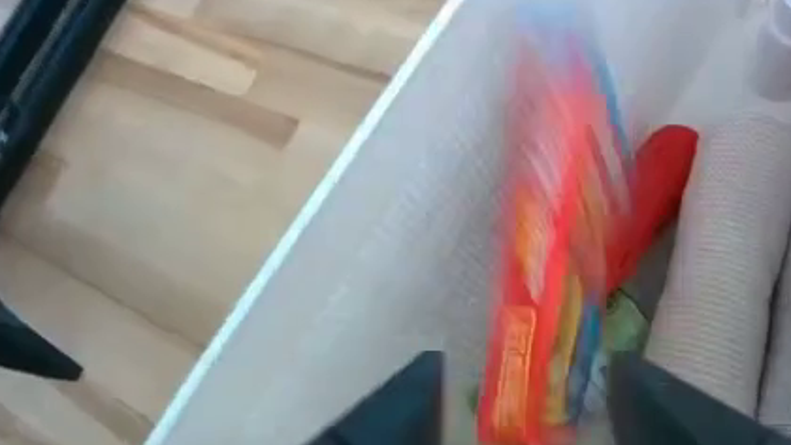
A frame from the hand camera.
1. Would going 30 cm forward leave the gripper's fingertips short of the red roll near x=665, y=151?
Nope
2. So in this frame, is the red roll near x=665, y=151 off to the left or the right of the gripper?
Right
